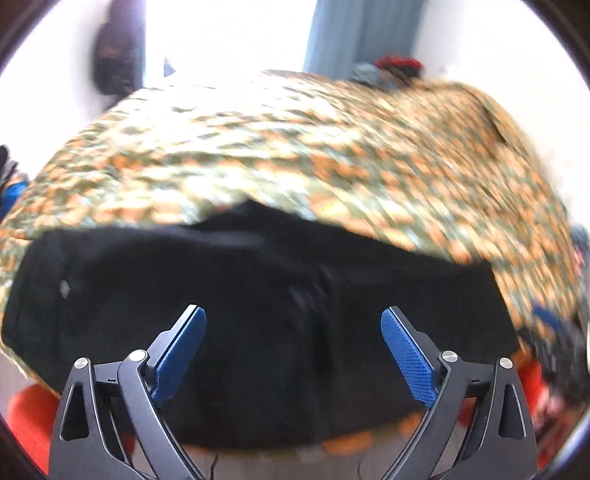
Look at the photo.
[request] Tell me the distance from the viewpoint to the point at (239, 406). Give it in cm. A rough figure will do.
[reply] approx. 13cm
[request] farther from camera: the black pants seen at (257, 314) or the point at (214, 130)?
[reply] the point at (214, 130)
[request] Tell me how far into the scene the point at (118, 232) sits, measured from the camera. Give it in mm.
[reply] approx. 203mm
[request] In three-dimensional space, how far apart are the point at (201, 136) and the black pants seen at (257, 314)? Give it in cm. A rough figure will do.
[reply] approx. 42cm
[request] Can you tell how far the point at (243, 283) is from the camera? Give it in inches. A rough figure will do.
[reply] approx. 8in
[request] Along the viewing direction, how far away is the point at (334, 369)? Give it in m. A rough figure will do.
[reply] approx. 0.17m
